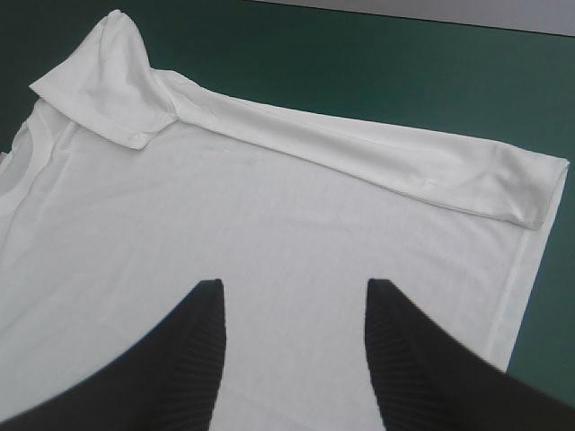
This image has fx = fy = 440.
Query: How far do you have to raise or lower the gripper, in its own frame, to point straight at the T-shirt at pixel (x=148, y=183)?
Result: 3.8 inches down
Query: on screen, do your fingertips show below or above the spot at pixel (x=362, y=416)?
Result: Above
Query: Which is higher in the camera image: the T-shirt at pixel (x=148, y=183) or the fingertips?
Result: The T-shirt at pixel (x=148, y=183)
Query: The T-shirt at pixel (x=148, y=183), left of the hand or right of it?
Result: Left
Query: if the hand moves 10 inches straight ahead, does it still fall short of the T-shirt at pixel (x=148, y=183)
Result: Yes
